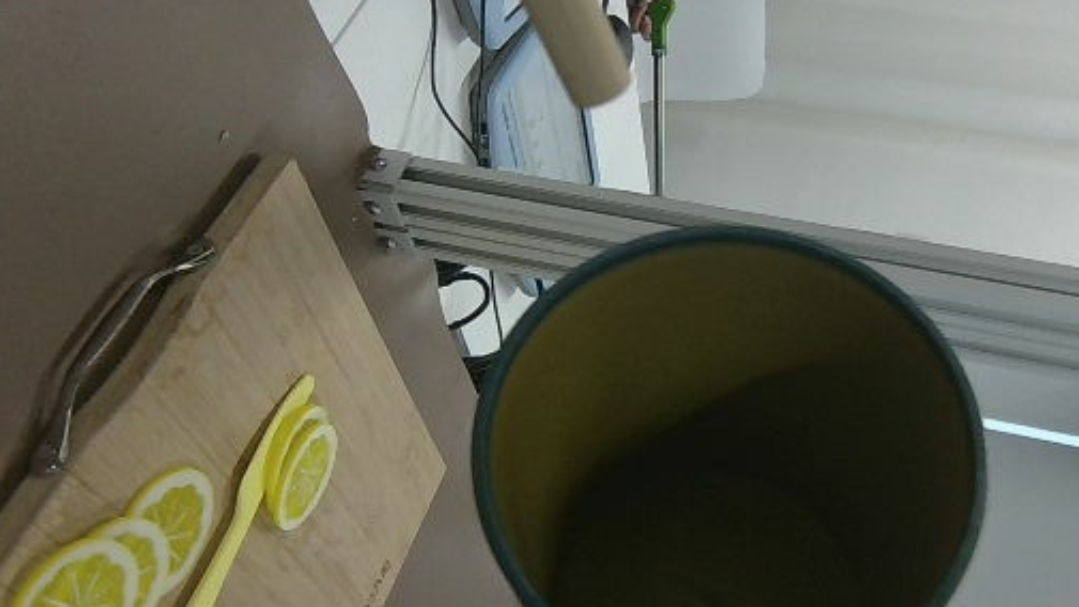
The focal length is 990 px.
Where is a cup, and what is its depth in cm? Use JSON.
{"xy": [729, 447], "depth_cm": 21.8}
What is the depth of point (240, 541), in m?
0.49
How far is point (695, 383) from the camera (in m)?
0.20
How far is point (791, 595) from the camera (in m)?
0.21
